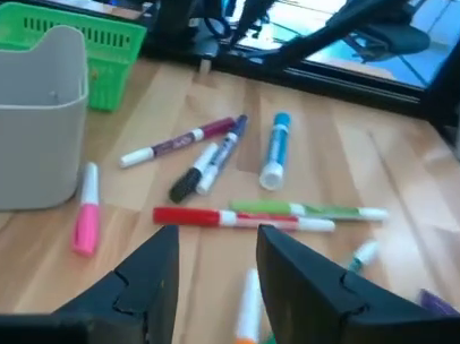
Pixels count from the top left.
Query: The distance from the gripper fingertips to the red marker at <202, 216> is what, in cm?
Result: 14.6 centimeters away.
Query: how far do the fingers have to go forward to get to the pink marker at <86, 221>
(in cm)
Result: About 11.1 centimeters, forward only.
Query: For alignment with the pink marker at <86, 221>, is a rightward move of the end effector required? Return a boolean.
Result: False
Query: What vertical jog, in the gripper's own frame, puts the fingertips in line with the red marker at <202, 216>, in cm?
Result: For the arm to point straight at the red marker at <202, 216>, its up/down shift in the tool frame is 5.7 centimeters down.
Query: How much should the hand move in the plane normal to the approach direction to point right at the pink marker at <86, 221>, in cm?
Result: It's 7.4 centimeters to the left and 4.9 centimeters down in the gripper's frame.
